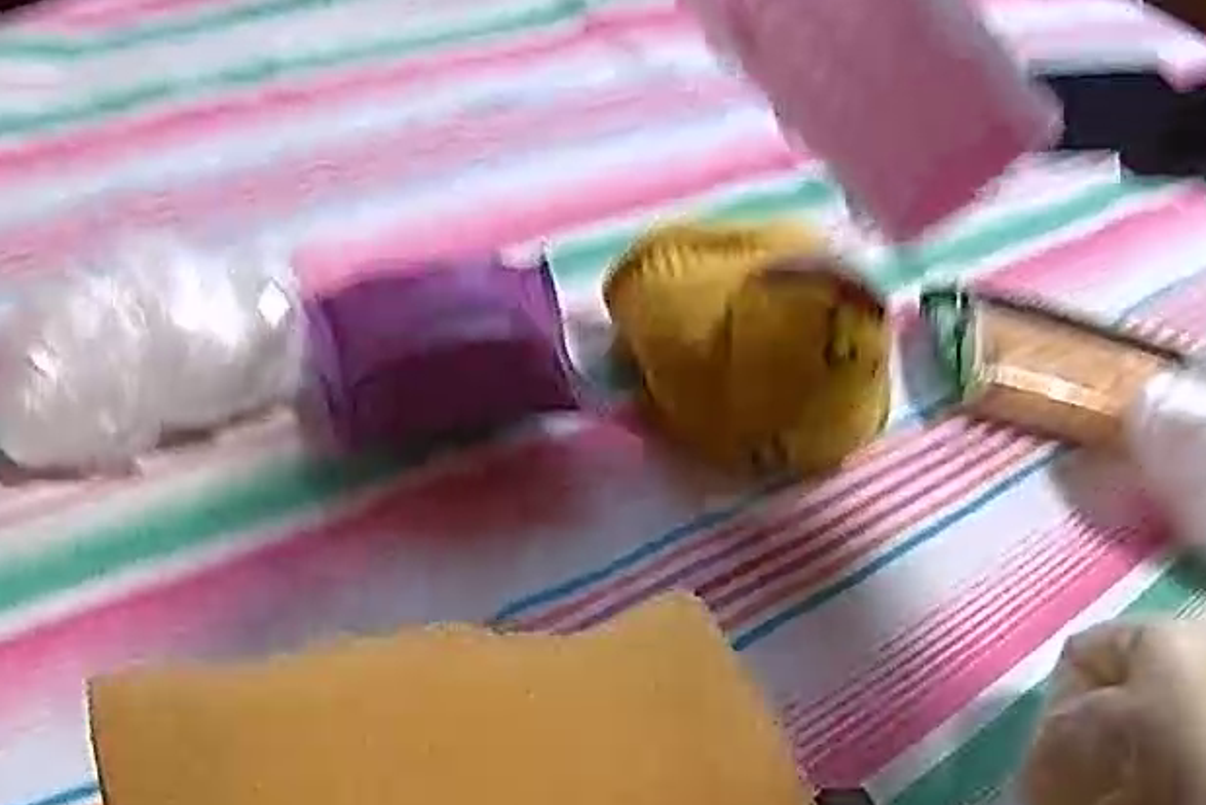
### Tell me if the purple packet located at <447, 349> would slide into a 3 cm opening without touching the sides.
no

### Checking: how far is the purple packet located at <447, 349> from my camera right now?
26.2 cm or so.

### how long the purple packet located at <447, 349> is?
close to 5.8 cm

